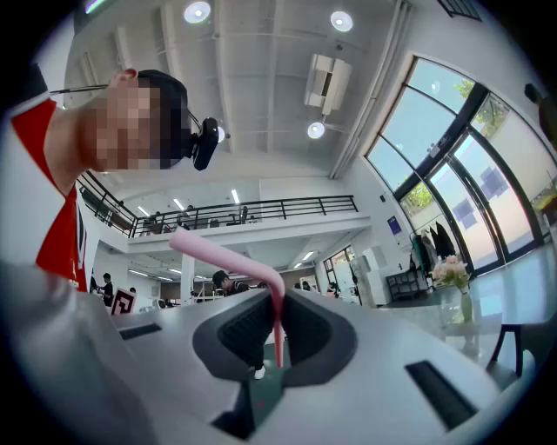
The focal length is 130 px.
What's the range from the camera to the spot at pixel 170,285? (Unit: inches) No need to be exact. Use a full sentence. Seen from the camera, the spot at pixel 170,285 lies at a depth of 259in.
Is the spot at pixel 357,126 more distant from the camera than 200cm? Yes
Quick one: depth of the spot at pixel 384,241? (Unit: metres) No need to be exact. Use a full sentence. The spot at pixel 384,241 has a depth from the camera of 3.43m.
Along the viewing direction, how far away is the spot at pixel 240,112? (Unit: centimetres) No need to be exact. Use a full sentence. Relative to the camera, the spot at pixel 240,112 sits at a depth of 372cm.
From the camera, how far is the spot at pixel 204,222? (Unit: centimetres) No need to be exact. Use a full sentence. The distance from the camera to the spot at pixel 204,222 is 377cm.
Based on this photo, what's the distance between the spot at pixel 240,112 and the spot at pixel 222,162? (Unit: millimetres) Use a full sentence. The actual distance between the spot at pixel 240,112 and the spot at pixel 222,162 is close to 2088mm.
